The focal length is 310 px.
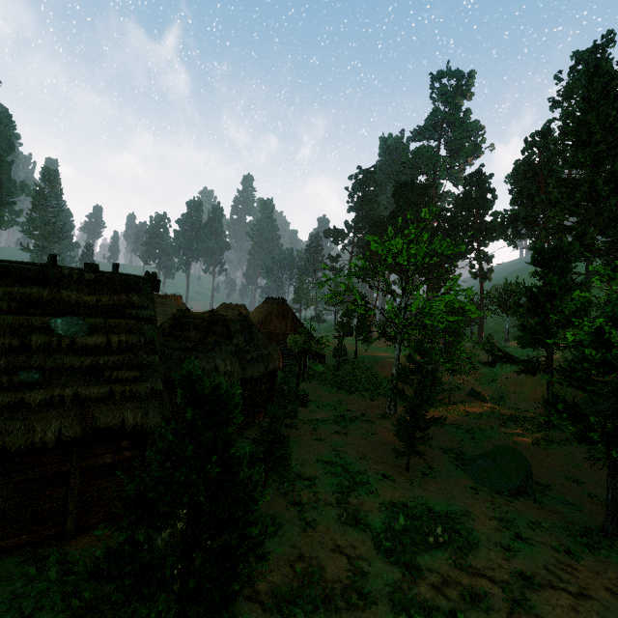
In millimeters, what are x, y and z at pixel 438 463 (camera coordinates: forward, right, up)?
(16344, 6869, -8146)

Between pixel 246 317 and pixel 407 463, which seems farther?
pixel 246 317

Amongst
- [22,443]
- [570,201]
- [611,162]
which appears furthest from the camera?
[570,201]

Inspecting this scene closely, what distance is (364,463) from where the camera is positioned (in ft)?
51.0

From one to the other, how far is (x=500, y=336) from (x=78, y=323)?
6368 cm

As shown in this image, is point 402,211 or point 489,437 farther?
point 402,211

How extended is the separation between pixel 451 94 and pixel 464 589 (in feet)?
283

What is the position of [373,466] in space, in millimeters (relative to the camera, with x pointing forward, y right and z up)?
(15320, 3184, -7828)

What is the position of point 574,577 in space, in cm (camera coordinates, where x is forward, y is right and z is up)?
(945, 811, -823)

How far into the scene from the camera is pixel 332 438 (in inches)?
727

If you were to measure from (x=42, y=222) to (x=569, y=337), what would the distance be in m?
103

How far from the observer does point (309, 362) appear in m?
39.2

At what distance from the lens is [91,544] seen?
8797 millimetres

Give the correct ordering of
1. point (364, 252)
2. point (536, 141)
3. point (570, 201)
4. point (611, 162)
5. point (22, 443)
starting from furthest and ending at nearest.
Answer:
point (364, 252) → point (536, 141) → point (570, 201) → point (611, 162) → point (22, 443)

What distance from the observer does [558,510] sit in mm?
13000

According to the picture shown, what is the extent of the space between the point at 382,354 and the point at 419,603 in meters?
42.3

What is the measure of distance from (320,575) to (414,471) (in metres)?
8.03

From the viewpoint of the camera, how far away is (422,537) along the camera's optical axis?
34.8ft

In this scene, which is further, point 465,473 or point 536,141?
point 536,141

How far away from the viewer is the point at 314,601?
8.02 metres

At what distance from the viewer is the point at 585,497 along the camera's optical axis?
1396 centimetres

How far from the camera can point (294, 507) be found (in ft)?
38.3

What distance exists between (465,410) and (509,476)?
10642 mm
